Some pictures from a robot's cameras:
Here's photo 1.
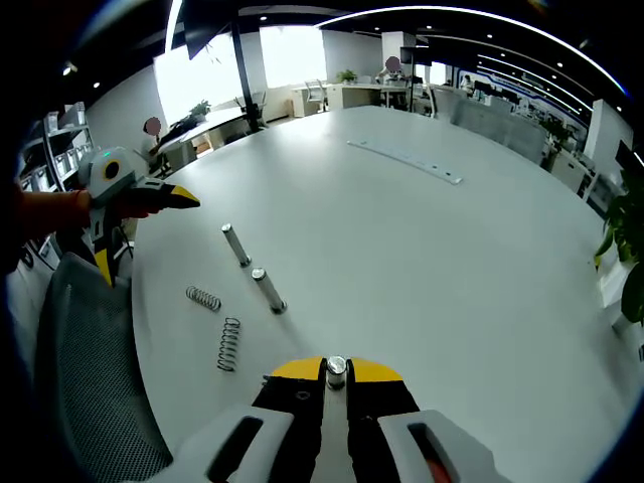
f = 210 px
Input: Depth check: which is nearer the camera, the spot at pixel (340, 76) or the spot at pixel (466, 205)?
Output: The spot at pixel (466, 205) is nearer.
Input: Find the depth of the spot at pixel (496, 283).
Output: 0.201 m from the camera.
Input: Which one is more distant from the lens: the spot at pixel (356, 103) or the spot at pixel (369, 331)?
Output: The more distant is the spot at pixel (356, 103).
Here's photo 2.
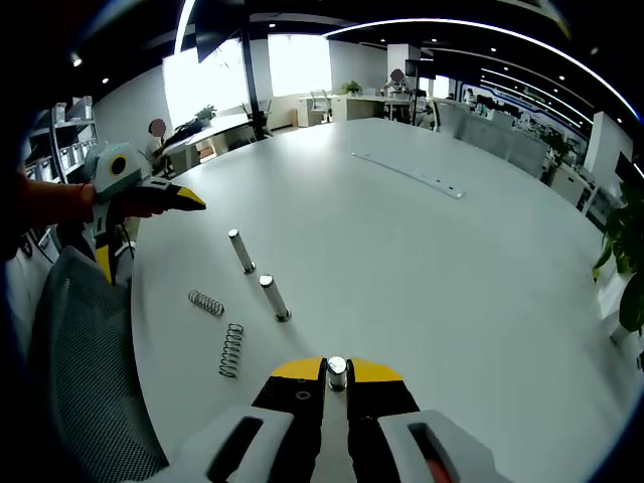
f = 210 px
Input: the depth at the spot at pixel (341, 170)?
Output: Its depth is about 0.444 m.
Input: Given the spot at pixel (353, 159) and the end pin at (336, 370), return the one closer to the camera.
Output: Going with the end pin at (336, 370).
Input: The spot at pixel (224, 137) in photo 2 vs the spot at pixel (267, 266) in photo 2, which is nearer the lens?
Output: The spot at pixel (267, 266) in photo 2 sits closer.
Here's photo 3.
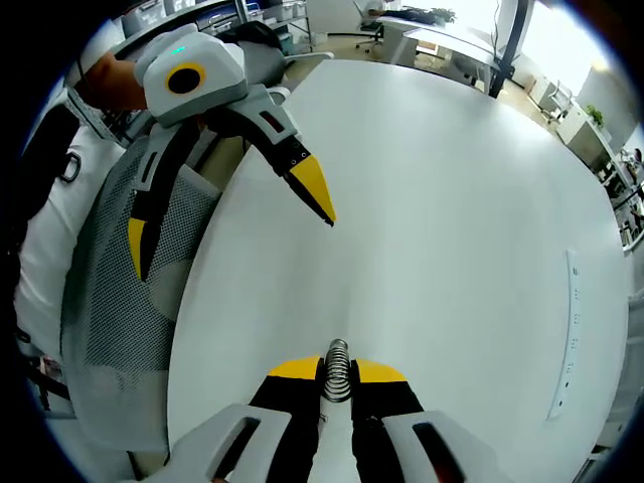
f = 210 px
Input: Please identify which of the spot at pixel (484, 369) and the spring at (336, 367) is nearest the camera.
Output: The spring at (336, 367) is closer.
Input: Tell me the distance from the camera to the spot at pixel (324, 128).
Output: I'd estimate 0.287 m.
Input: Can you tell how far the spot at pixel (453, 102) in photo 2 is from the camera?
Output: It's about 1.165 m away.
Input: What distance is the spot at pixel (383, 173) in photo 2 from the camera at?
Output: Roughly 0.428 m.
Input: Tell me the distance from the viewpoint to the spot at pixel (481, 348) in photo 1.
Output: Maybe 0.156 m.
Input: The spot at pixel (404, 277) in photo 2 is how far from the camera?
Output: I'd estimate 0.232 m.
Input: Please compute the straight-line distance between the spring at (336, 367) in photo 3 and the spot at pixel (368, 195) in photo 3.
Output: They're about 0.198 m apart.
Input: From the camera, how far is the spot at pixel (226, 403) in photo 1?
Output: Its depth is about 0.143 m.
